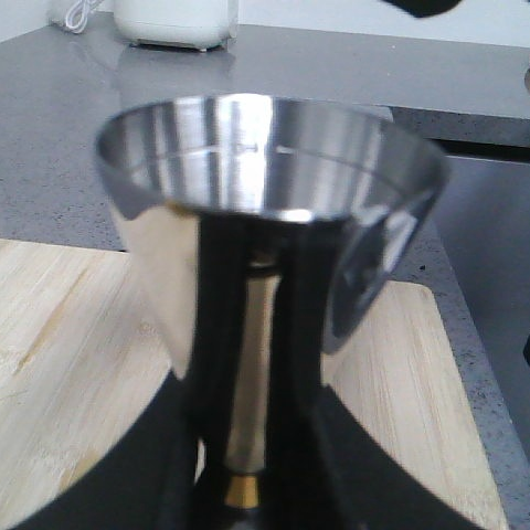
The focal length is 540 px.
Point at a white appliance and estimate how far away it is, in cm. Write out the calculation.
Location: (175, 22)
Edges: (116, 25), (236, 25)
Span in pixels = 236 - 116 = 120 px
True span ≈ 20.9 cm
Depth = focal length · true span / span in pixels = 540 · 20.9 / 120 = 94.0 cm
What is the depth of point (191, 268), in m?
0.069
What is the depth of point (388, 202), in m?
0.117
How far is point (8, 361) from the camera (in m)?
0.255
